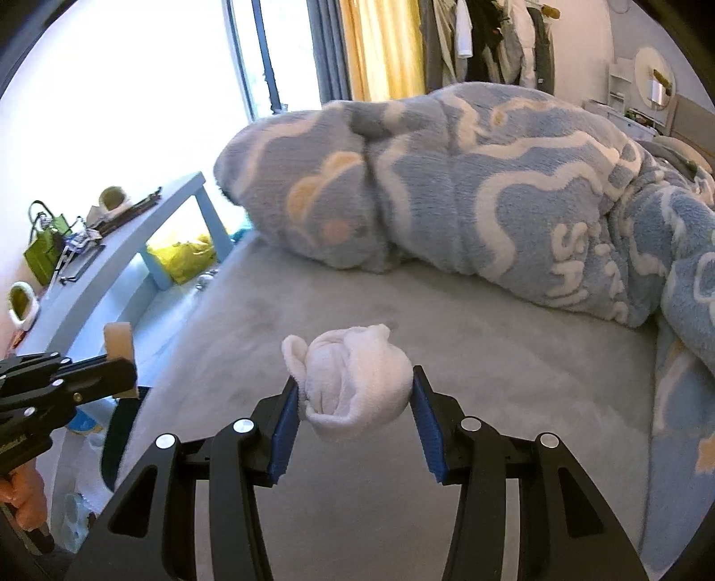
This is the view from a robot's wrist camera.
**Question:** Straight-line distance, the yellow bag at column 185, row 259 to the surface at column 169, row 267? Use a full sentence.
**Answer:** The actual distance between the yellow bag at column 185, row 259 and the surface at column 169, row 267 is close to 91 mm.

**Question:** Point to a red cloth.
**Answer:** No red cloth in view, so I can't say.

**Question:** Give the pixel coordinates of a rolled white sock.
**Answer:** column 357, row 380

